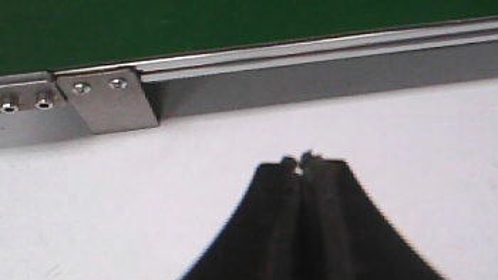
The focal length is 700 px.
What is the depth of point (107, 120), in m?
0.343
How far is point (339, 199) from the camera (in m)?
0.104
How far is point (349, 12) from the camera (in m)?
0.312
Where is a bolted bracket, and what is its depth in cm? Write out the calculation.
Location: (111, 101)
Edges: (69, 104), (147, 97)
Span in pixels = sqrt((147 - 69)^2 + (104 - 97)^2) = 78 px
True span ≈ 3.5 cm
Distance = focal length * true span / span in pixels = 700 * 3.5 / 78 = 31.4 cm
